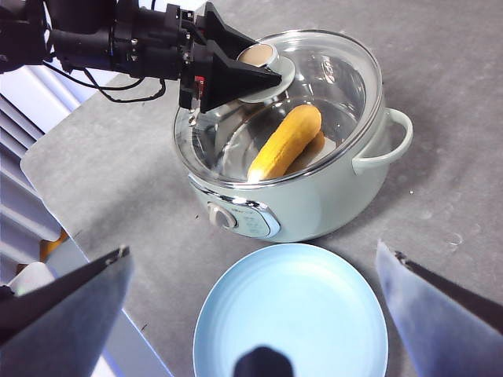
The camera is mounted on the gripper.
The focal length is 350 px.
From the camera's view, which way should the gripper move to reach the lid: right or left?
right
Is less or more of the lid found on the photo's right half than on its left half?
more
